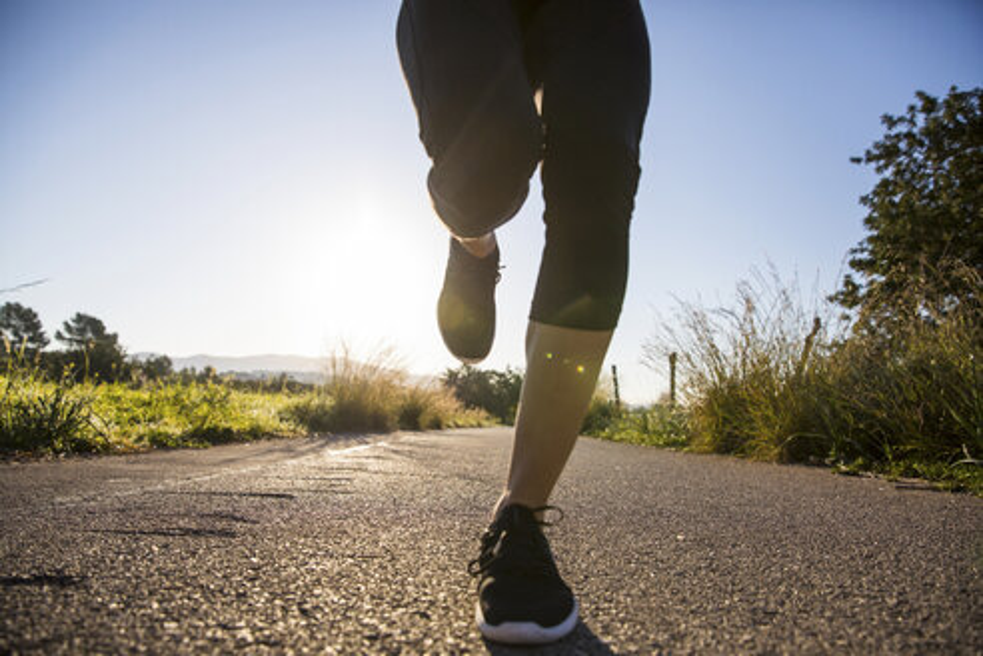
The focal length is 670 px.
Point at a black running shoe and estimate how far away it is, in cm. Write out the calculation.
Location: (520, 583)
Opposite edges: (504, 509), (534, 643)
Size in pixels = sqrt((534 - 504)^2 + (643 - 509)^2) = 137 px
True size: about 13.4 cm
Depth = focal length * true size / size in pixels = 670 * 13.4 / 137 = 65.5 cm
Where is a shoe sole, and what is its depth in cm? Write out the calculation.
Location: (526, 629)
Opposite edges: (478, 629), (576, 625)
Size in pixels = sqrt((576 - 478)^2 + (629 - 625)^2) = 98 px
True size: about 9.3 cm
Depth = focal length * true size / size in pixels = 670 * 9.3 / 98 = 63.6 cm
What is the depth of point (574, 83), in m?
0.717
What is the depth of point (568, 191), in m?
0.712
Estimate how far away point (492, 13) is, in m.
0.727
